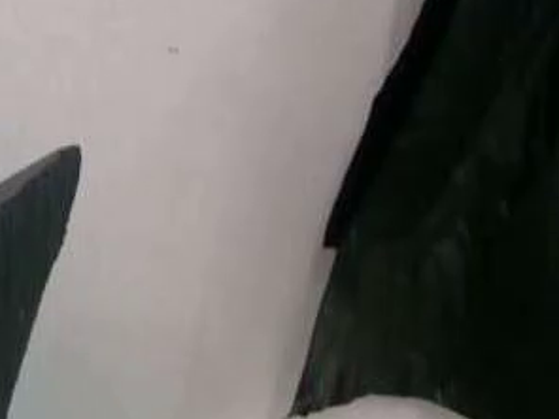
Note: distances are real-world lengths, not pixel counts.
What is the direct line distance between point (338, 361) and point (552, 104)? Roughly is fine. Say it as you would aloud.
nine inches
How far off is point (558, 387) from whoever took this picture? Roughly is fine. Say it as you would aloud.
twenty-two inches
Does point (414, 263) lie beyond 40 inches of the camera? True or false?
false
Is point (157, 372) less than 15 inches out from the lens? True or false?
false
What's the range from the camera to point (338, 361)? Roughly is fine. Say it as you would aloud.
twenty inches
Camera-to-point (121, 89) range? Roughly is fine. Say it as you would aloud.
nineteen inches
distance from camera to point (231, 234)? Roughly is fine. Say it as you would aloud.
twenty-one inches
